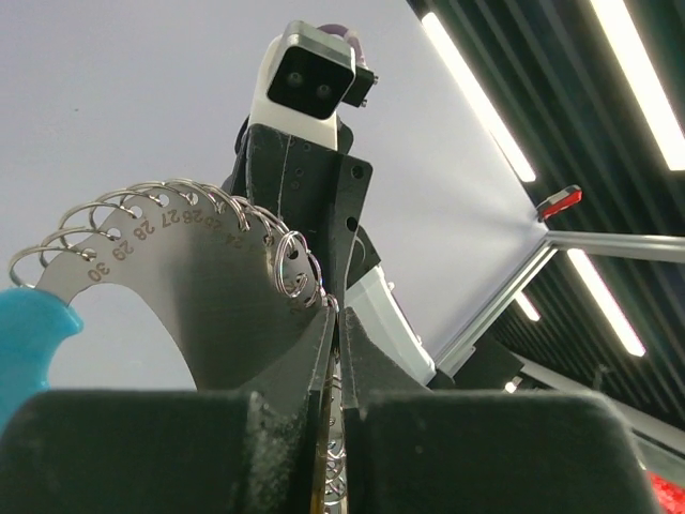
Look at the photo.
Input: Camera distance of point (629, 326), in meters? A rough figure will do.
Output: 2.8
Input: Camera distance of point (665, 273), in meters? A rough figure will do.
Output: 2.3
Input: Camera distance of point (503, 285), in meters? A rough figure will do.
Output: 0.9
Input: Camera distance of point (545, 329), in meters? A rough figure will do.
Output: 3.8
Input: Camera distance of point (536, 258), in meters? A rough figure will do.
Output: 0.9
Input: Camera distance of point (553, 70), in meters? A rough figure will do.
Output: 1.8
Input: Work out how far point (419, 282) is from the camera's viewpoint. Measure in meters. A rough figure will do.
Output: 0.8
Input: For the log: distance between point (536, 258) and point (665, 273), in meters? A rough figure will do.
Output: 1.9
